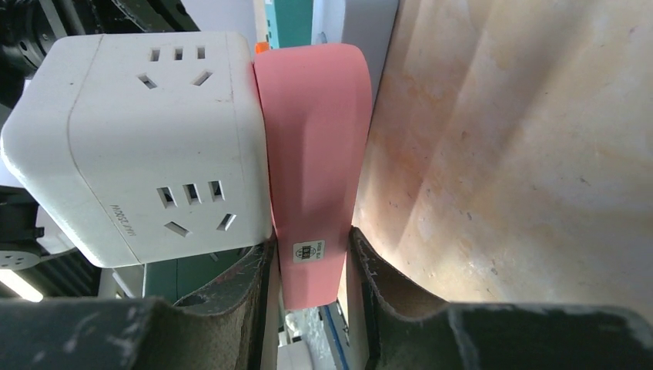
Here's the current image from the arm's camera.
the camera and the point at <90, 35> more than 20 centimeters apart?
No.
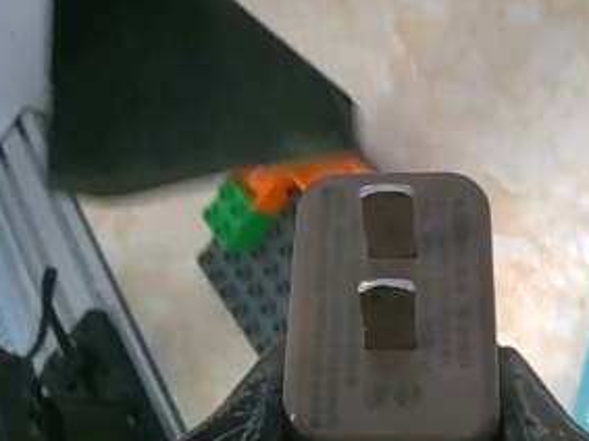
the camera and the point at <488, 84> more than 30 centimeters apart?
Yes.
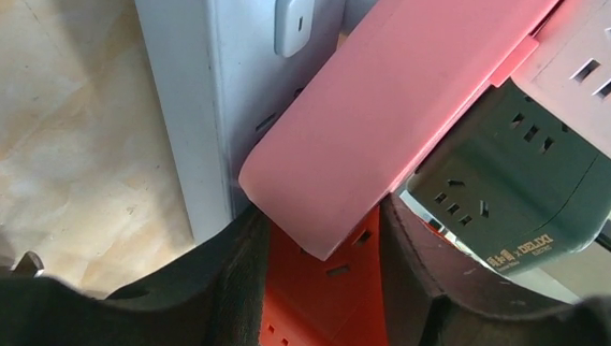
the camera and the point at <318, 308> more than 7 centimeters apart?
Yes.
